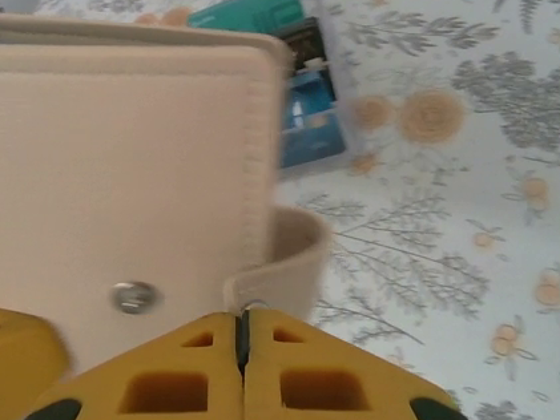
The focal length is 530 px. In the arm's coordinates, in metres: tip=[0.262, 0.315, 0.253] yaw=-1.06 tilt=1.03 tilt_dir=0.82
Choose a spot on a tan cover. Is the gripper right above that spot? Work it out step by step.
Tan cover: at (67, 160)
Going straight down, the gripper lands at: (447, 399)
Error right in the image ≈ -0.018 m
Error up in the image ≈ 0.026 m
Image right, in the arm's axes = (cos(yaw), sin(yaw)) = (cos(-1.06), sin(-1.06)) = (0.489, -0.872)
Image up, in the arm's axes = (-sin(yaw), cos(yaw)) = (0.872, 0.489)
Move = error right · image right + error up · image up = -0.018 · (0.489, -0.872) + 0.026 · (0.872, 0.489) = (0.014, 0.028) m
New position = tip + move = (0.262, 0.315) + (0.014, 0.028) = (0.276, 0.343) m
Length of the move = √(0.014² + 0.028²) = 0.031 m
Lined up (within 0.02 m)? 0.031 ≥ 0.02, so no
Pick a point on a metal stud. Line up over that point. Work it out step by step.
Metal stud: at (135, 297)
Going straight down, the gripper lands at: (447, 399)
Error right in the image ≈ -0.022 m
Error up in the image ≈ 0.009 m
Image right, in the arm's axes = (cos(yaw), sin(yaw)) = (cos(-1.06), sin(-1.06)) = (0.489, -0.872)
Image up, in the arm's axes = (-sin(yaw), cos(yaw)) = (0.872, 0.489)
Move = error right · image right + error up · image up = -0.022 · (0.489, -0.872) + 0.009 · (0.872, 0.489) = (-0.003, 0.024) m
New position = tip + move = (0.262, 0.315) + (-0.003, 0.024) = (0.259, 0.339) m
Length of the move = √((-0.003)² + 0.024²) = 0.024 m
Lined up before moving (within 0.02 m)? 0.024 ≥ 0.02, so no
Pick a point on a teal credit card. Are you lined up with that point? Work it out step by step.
Teal credit card: at (270, 7)
Going straight down, the gripper lands at: (447, 399)
Error right in the image ≈ -0.063 m
Error up in the image ≈ 0.249 m
Image right, in the arm's axes = (cos(yaw), sin(yaw)) = (cos(-1.06), sin(-1.06)) = (0.489, -0.872)
Image up, in the arm's axes = (-sin(yaw), cos(yaw)) = (0.872, 0.489)
Move = error right · image right + error up · image up = -0.063 · (0.489, -0.872) + 0.249 · (0.872, 0.489) = (0.186, 0.177) m
New position = tip + move = (0.262, 0.315) + (0.186, 0.177) = (0.448, 0.492) m
Length of the move = √(0.186² + 0.177²) = 0.257 m
Lined up (within 0.02 m)? 0.257 ≥ 0.02, so no
